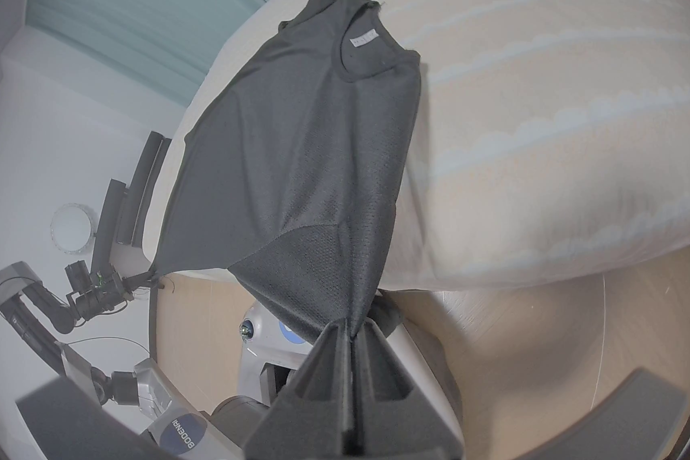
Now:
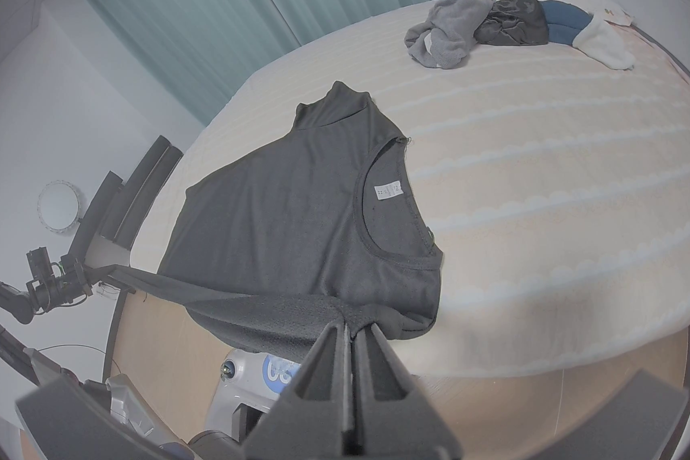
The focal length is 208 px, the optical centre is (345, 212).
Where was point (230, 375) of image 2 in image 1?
[250, 335]
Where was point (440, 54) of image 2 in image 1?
out of view
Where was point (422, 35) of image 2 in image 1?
out of view
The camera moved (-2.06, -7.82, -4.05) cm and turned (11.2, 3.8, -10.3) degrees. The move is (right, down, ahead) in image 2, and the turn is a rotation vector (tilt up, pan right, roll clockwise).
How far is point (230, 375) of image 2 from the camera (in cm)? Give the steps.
Match in image 1: (250, 335)
Lens distortion: too large to triangulate
Estimated depth ≈ 36.6 cm
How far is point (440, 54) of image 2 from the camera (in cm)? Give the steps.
Match in image 1: out of view, so can't triangulate
Estimated depth ≈ 32.5 cm
